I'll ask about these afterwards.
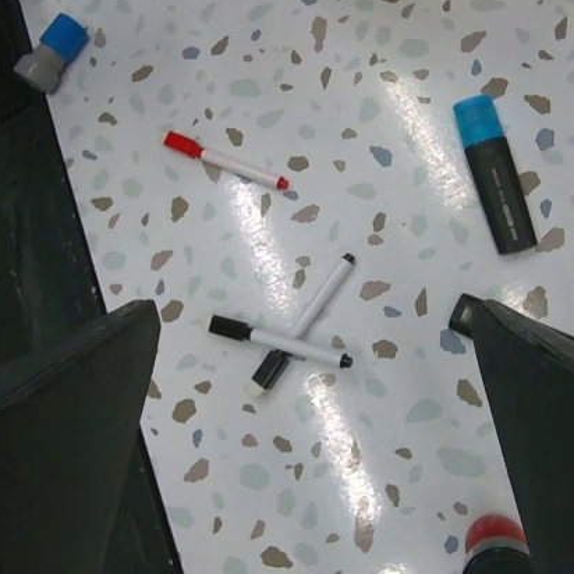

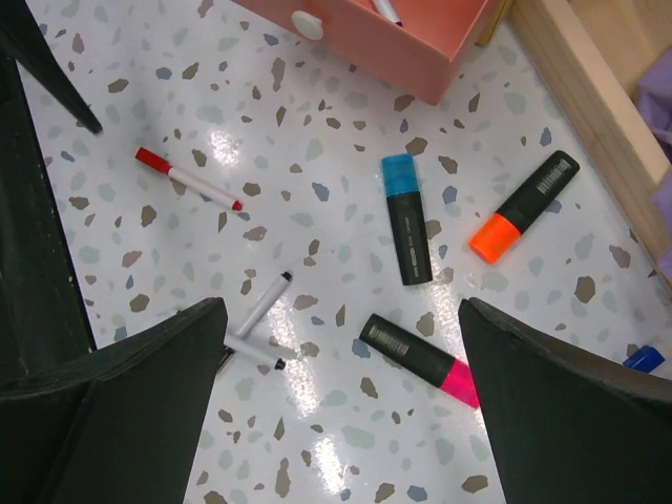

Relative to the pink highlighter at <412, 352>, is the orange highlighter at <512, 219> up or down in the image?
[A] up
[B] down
[A]
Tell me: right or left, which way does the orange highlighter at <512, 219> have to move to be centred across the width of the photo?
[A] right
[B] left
[B]
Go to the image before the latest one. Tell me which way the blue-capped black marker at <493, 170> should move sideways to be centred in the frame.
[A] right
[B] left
[B]
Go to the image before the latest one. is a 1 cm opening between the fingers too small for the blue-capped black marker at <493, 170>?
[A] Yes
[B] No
[A]
